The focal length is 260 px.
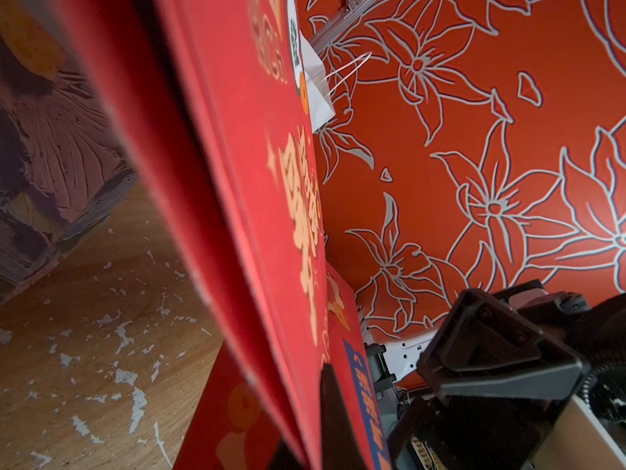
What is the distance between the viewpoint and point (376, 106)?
75.7 cm

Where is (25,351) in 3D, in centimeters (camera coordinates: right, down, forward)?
(-26.0, 9.8, 24.6)

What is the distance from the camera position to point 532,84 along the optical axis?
0.59 metres

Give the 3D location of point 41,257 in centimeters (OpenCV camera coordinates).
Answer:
(-19.4, 1.5, 19.2)

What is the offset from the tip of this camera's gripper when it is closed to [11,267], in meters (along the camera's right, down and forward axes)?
(-0.221, -0.026, 0.099)

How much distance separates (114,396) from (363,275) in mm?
666

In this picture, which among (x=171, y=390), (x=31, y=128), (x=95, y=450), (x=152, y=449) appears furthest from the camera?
(x=171, y=390)

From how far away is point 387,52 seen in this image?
0.73 metres

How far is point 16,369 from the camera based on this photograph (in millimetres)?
237

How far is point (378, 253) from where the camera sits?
80.5 cm

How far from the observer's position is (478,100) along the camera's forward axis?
64.1cm

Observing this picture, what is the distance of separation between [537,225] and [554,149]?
0.17m

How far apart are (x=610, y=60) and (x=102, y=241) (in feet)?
3.18

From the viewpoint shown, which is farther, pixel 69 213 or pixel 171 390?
pixel 171 390

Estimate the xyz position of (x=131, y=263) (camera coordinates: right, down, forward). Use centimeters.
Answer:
(-23.6, 3.4, 34.8)

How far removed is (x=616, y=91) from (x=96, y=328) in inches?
38.43

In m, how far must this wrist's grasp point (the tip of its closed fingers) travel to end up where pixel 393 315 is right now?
0.77

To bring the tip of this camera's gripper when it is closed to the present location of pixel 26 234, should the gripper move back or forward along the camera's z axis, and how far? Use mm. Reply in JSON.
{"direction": "forward", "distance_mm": 78}

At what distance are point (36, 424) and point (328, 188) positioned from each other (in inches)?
29.39

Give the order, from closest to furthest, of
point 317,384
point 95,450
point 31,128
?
point 317,384 < point 31,128 < point 95,450

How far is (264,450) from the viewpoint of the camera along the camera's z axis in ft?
0.31

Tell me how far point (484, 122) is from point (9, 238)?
825 millimetres

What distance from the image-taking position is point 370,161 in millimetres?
784

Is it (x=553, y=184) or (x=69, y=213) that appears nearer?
(x=69, y=213)

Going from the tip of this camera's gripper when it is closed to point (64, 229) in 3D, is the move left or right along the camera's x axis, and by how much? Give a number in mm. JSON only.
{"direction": "left", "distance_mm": 159}

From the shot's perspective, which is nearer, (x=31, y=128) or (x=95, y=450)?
(x=31, y=128)

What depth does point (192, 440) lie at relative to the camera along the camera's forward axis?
11.3 cm
